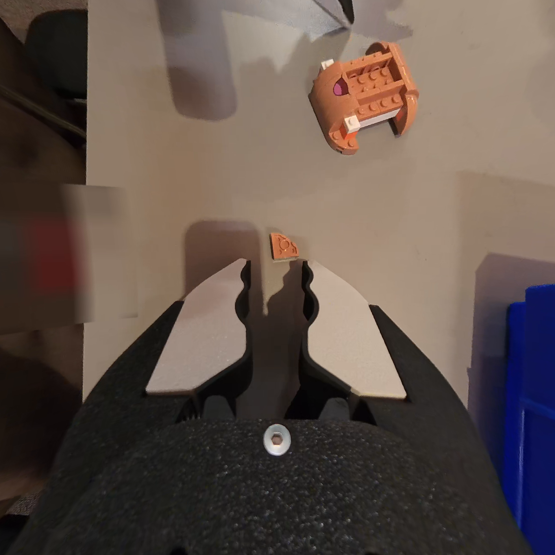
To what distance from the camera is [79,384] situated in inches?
5.65

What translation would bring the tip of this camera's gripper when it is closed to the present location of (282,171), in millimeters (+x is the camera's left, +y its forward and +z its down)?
(-4, 14, -64)

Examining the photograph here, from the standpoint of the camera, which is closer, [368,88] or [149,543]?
[149,543]

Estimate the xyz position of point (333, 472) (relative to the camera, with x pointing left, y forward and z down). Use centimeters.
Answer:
(-1.1, 4.5, 3.8)

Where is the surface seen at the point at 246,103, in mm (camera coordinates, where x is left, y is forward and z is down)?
(21, 161, -120)

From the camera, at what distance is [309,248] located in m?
0.155

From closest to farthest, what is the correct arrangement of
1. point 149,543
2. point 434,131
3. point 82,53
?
point 149,543 → point 434,131 → point 82,53

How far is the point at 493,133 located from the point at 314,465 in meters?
0.242

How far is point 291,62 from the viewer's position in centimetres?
16.5

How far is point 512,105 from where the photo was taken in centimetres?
17.3

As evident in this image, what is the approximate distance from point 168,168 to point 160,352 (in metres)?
0.130

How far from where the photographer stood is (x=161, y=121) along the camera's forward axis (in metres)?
0.156

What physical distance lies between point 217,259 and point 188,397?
0.328 ft

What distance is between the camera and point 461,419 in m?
0.058

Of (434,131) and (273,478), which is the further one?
(434,131)

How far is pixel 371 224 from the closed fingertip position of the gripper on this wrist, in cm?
7.1

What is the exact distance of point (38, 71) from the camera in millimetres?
254

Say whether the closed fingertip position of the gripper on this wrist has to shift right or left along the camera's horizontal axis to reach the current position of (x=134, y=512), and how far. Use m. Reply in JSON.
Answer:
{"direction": "left", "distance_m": 0.024}

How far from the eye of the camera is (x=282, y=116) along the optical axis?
162mm

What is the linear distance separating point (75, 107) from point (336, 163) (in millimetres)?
298

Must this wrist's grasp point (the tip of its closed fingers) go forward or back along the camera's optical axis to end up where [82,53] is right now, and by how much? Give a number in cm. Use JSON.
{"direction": "forward", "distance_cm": 11.1}

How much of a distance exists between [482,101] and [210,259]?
228 millimetres

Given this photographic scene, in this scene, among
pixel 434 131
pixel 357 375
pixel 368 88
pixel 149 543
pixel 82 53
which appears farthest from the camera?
pixel 82 53

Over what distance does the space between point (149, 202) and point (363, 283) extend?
0.493 ft

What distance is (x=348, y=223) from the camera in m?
0.158

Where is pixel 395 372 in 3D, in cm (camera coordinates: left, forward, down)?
(-3.5, 6.9, 2.8)
